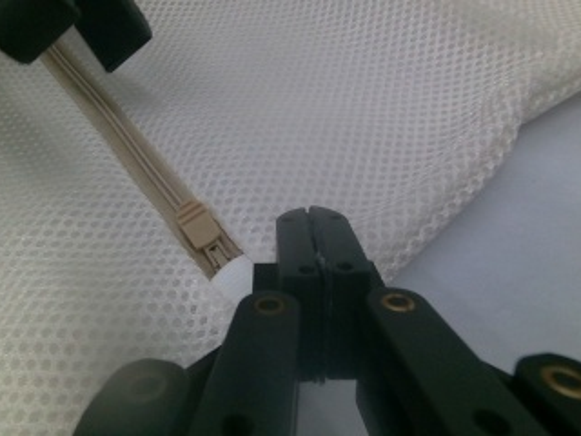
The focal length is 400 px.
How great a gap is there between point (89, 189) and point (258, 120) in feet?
0.234

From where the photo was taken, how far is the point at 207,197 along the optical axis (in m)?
0.130

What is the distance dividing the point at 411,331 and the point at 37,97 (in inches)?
6.86

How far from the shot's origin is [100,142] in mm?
149

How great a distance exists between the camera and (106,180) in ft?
0.435

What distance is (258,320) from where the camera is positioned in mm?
66

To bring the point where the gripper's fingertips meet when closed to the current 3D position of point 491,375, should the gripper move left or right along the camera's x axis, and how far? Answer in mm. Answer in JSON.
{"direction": "right", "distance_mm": 23}

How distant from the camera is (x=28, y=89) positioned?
163 mm

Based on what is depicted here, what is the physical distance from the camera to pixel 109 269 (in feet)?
0.333

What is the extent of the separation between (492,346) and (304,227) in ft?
0.246

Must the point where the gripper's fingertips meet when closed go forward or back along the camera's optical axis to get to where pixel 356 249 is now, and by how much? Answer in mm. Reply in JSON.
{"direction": "back", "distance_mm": 28}

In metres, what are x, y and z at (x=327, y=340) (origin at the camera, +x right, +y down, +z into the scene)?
(0.007, 0.024, 0.078)

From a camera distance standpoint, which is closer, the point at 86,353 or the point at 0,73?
the point at 86,353

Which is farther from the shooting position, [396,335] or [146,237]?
[146,237]

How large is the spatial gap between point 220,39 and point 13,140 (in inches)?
3.97

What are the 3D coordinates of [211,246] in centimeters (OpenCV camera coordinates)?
(-2.3, 0.8, 11.3)

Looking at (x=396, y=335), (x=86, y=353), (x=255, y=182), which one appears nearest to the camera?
(x=396, y=335)

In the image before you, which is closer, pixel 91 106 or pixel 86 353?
pixel 86 353

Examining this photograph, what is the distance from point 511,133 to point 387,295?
0.329ft

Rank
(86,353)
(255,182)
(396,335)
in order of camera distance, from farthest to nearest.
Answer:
(255,182)
(86,353)
(396,335)

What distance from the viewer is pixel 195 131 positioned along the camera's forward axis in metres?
0.159

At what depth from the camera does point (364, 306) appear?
0.236 ft

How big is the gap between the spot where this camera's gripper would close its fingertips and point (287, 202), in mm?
22

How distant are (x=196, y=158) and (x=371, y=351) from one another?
3.95 inches

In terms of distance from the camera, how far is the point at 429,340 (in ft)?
0.200

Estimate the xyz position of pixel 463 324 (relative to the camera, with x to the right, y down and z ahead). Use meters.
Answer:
(0.055, 0.034, 0.128)

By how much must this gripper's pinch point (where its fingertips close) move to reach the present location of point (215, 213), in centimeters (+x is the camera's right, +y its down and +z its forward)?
(-2.8, -0.8, 1.2)
